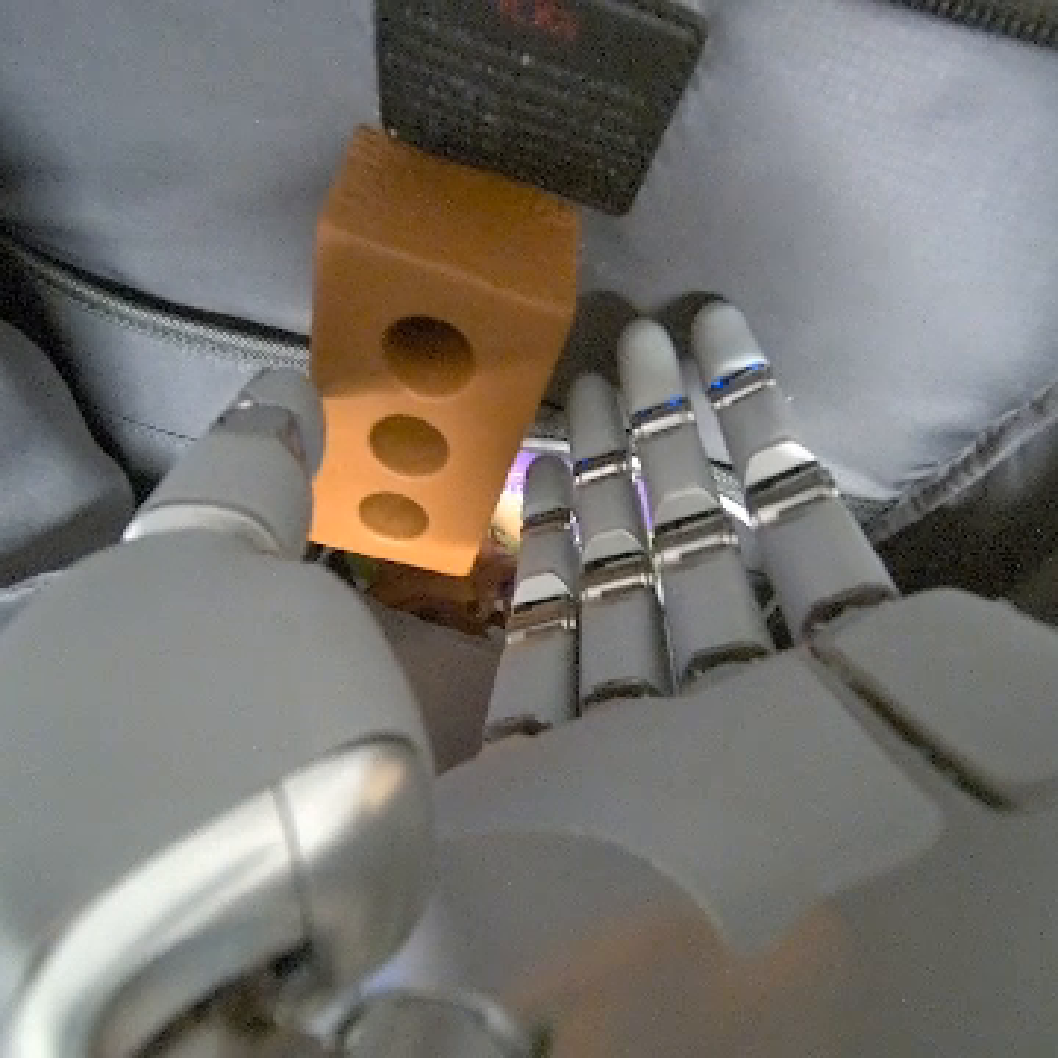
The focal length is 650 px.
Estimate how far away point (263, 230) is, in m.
0.161
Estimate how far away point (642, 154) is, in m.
0.134
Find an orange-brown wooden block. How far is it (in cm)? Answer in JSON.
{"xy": [448, 239], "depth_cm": 13.0}
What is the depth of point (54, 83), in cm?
13.8
